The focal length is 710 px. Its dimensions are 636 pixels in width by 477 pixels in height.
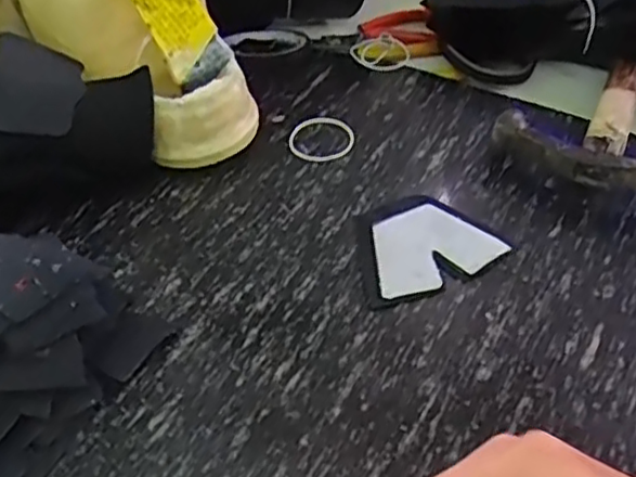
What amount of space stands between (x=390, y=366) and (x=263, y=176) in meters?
0.166

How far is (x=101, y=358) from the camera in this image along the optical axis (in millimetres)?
365

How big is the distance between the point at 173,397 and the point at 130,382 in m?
0.024

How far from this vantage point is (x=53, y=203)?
17.81 inches

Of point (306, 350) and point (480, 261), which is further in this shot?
point (480, 261)

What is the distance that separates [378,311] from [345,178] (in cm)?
11.0

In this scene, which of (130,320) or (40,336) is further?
(130,320)

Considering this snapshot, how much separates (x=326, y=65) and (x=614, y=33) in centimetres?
21.0

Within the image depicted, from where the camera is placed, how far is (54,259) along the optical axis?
34.5 cm

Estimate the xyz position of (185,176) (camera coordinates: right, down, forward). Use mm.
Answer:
(-87, -41, 469)

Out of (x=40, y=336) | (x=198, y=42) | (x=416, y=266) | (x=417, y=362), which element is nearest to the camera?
(x=40, y=336)

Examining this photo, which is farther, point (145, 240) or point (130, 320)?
point (145, 240)

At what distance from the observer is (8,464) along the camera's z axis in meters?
0.324

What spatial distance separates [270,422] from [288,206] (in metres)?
0.150

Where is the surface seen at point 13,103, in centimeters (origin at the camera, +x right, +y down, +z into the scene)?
(-17.7, -7.8, 41.1)

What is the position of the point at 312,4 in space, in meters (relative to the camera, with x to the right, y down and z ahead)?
(-0.005, -0.196, 0.599)

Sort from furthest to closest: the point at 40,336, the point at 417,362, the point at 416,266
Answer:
the point at 416,266 > the point at 417,362 > the point at 40,336

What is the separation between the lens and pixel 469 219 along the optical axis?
444mm

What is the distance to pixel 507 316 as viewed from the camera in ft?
1.283

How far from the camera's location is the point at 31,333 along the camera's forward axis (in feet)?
1.068

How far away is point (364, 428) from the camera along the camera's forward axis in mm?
345

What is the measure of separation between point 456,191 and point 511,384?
141mm

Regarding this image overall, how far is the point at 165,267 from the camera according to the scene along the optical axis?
41.7 cm
